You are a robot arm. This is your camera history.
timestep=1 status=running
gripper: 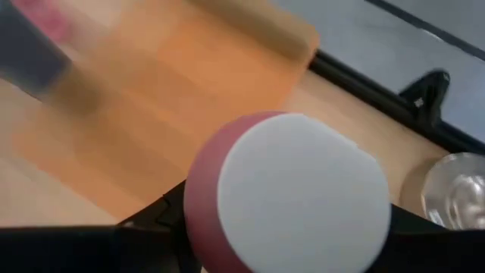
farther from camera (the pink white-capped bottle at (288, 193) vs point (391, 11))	point (391, 11)
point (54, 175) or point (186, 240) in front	point (186, 240)
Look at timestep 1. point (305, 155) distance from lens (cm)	5.8
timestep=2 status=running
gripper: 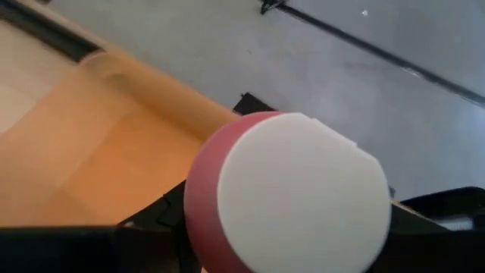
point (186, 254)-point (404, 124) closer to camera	point (186, 254)
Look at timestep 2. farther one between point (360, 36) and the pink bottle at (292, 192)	point (360, 36)
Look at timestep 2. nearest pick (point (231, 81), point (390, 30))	point (231, 81)
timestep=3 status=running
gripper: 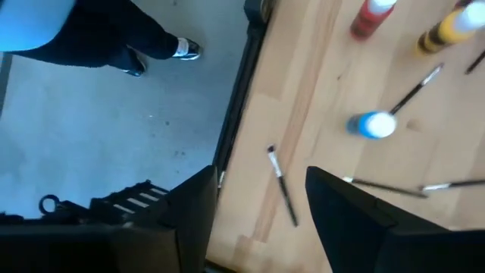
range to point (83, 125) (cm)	145.6
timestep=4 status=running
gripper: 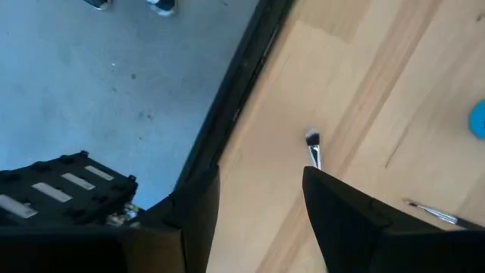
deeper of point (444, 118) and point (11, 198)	point (11, 198)
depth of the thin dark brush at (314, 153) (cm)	20.3
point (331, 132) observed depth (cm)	20.1
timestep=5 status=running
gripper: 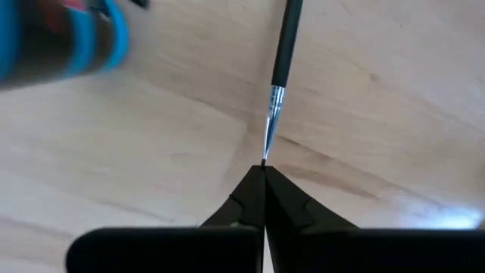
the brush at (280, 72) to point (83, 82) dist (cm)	8.7
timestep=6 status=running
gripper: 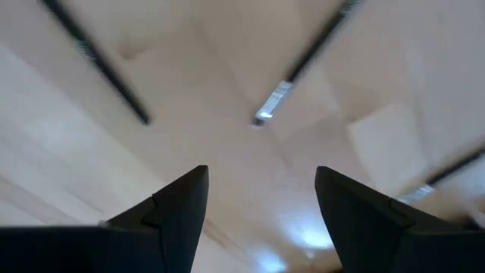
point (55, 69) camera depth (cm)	14.3
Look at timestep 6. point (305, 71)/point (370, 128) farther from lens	point (370, 128)
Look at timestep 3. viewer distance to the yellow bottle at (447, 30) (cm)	27.9
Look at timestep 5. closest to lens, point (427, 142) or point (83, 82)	point (83, 82)
